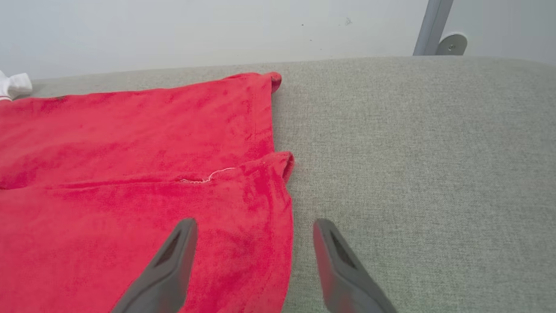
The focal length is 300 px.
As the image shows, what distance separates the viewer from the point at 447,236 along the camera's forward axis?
7.05 inches

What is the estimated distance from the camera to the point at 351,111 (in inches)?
10.06

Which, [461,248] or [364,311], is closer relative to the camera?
[364,311]

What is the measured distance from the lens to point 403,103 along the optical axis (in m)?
0.262

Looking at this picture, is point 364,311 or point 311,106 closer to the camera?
point 364,311

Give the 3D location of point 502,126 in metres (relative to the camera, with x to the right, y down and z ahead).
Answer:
(0.170, -0.022, 0.242)

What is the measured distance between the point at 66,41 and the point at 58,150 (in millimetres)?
350

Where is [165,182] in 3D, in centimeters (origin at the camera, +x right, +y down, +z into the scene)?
(-7.7, 1.8, 19.7)

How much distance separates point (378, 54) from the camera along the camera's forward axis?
1.588 feet

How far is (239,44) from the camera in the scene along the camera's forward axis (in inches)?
18.70

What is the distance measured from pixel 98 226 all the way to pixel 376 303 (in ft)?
0.594

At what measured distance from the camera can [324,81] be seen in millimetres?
292

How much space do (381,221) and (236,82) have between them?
165 millimetres

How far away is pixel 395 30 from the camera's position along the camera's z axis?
1.499ft

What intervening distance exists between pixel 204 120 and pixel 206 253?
0.119m

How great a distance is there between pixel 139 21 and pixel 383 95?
1.253 ft

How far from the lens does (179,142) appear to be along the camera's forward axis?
22.9 centimetres

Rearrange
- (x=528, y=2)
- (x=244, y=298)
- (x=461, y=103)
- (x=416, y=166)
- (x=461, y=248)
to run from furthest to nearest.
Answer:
(x=528, y=2)
(x=461, y=103)
(x=416, y=166)
(x=461, y=248)
(x=244, y=298)

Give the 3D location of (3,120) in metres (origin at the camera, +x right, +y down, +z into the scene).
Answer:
(-0.275, -0.038, 0.274)

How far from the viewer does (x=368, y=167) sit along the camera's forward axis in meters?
0.214

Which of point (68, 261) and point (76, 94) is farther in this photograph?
point (76, 94)

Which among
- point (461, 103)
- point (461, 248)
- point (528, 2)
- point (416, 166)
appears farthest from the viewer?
point (528, 2)

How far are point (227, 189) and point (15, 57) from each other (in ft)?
1.854
